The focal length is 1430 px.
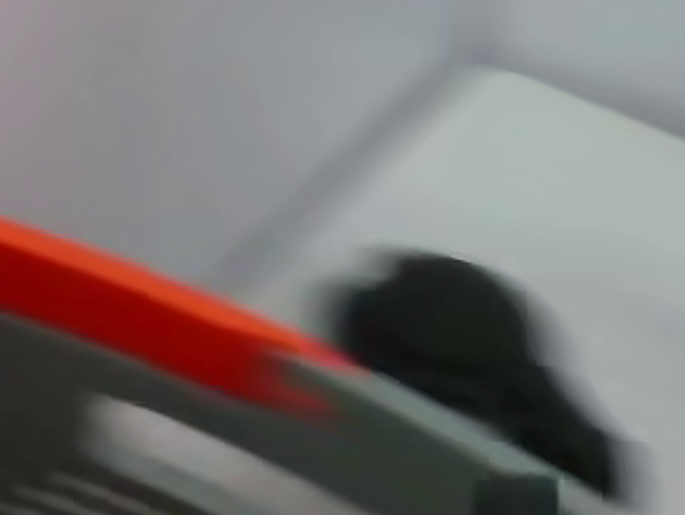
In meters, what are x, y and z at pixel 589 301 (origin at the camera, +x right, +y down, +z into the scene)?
(0.124, 0.022, 0.716)

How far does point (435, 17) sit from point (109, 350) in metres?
0.466

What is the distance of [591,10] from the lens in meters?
0.857

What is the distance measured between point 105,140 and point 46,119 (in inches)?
1.61

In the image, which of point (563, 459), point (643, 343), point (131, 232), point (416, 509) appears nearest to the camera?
point (416, 509)

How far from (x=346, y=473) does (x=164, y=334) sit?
60 mm

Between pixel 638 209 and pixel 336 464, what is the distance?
45.1 centimetres

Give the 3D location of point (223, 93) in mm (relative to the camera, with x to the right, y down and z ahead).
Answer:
(-51, -71, 620)

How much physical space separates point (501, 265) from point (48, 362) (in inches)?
14.34

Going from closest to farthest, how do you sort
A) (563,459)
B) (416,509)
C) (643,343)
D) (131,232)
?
1. (416,509)
2. (563,459)
3. (131,232)
4. (643,343)

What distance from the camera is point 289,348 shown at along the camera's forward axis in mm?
371

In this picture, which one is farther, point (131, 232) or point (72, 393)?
point (131, 232)

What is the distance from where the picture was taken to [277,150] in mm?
691

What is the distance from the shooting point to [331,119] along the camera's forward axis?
28.90 inches

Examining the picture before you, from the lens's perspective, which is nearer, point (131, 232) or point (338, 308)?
point (338, 308)

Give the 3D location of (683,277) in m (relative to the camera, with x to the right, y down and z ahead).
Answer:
(0.178, 0.011, 0.744)

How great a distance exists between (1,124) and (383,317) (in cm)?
14.4

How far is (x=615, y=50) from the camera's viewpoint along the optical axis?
0.863 m

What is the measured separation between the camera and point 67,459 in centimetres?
42.1

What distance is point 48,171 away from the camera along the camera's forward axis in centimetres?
52.4

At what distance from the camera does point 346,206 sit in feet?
2.473

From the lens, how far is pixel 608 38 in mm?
862
